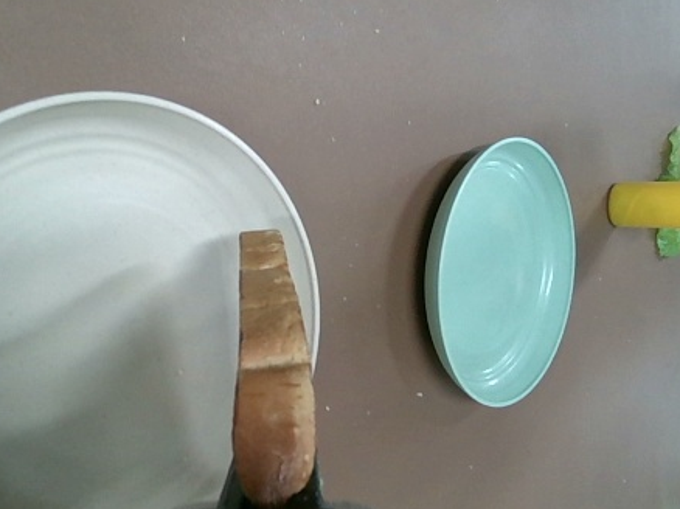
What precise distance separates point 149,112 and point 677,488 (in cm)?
95.9

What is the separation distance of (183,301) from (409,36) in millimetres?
237

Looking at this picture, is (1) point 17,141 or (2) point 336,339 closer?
(1) point 17,141

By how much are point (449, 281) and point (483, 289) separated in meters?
0.048

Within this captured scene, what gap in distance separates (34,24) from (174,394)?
0.529 feet

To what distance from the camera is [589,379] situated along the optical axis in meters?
0.638

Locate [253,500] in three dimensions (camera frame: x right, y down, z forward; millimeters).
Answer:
(-18, 52, 127)

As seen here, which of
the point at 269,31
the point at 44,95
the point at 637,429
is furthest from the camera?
the point at 637,429

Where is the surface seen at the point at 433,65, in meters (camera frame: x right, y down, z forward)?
(0.064, -0.129, 0.412)

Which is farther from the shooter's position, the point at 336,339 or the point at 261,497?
the point at 336,339

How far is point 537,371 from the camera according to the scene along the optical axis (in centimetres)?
49.6

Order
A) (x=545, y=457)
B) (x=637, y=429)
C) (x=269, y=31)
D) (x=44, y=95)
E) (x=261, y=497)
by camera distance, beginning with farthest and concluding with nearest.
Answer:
1. (x=637, y=429)
2. (x=545, y=457)
3. (x=269, y=31)
4. (x=44, y=95)
5. (x=261, y=497)

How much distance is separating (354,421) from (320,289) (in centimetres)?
9.0

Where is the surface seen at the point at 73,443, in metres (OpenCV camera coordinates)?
(-0.102, 0.073, 0.227)

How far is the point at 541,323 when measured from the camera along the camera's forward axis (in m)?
0.515

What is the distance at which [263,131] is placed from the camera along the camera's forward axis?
31.0 cm

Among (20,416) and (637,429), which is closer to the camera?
(20,416)

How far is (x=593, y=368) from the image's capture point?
64.3cm

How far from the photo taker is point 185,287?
10.35 inches

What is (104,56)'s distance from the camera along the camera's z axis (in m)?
0.248

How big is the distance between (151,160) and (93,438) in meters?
0.116

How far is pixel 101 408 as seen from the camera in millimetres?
233

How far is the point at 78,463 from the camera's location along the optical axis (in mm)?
229
